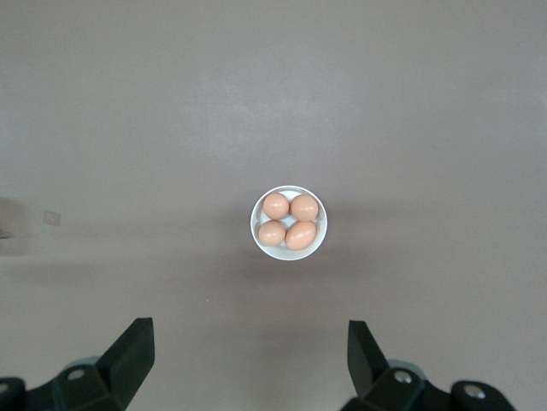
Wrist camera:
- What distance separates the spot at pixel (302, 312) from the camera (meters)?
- 0.589 meters
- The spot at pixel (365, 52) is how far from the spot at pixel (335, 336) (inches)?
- 19.1 inches
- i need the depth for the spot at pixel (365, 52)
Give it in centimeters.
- 52.2 centimeters
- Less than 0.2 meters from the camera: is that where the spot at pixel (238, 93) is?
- no
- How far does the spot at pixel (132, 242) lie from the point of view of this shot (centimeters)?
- 57.3 centimeters
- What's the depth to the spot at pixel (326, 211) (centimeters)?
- 56.1 centimeters
